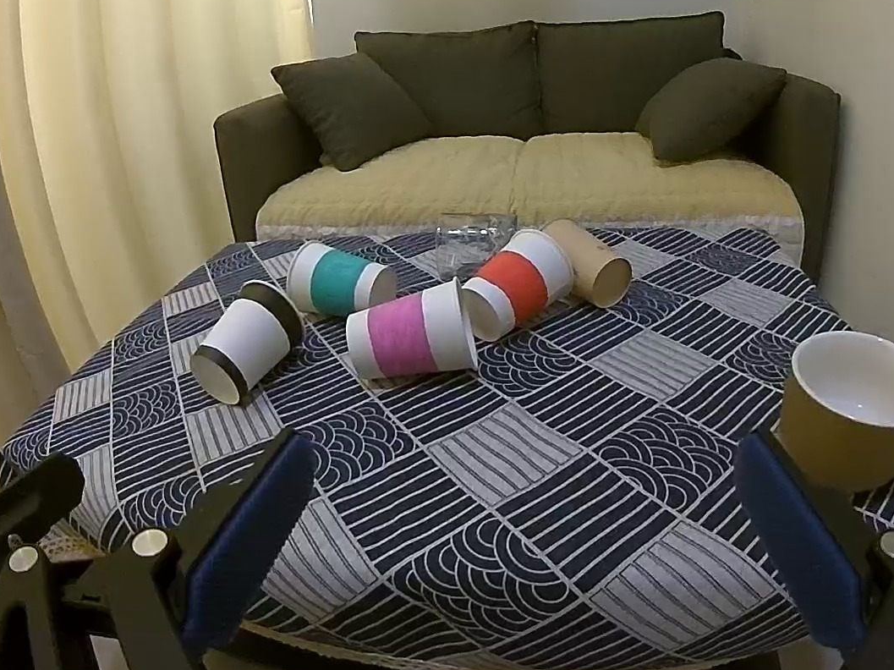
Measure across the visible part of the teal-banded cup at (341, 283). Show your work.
Physical size ≈ 6.1 cm
Edges: (331, 314), (352, 254)
Size in the image = √((352 − 331)² + (314 − 254)²) = 64 px
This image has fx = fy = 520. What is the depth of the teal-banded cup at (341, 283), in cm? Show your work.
Depth = focal length × physical size / size in the image = 520 × 6.1 / 64 = 49.6 cm
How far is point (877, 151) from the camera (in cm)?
74.4
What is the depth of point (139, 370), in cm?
41.5
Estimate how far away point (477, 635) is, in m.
0.25
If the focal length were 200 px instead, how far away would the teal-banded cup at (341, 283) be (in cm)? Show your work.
Depth = focal length × physical size / size in the image = 200 × 6.1 / 64 = 19.1 cm
